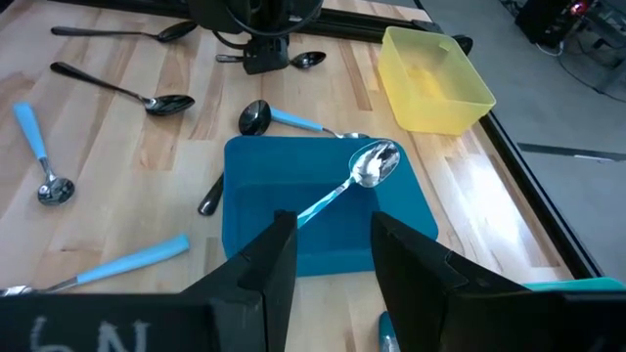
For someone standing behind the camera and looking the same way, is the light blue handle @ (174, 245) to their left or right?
Left.
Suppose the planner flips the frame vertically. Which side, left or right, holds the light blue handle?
Left.
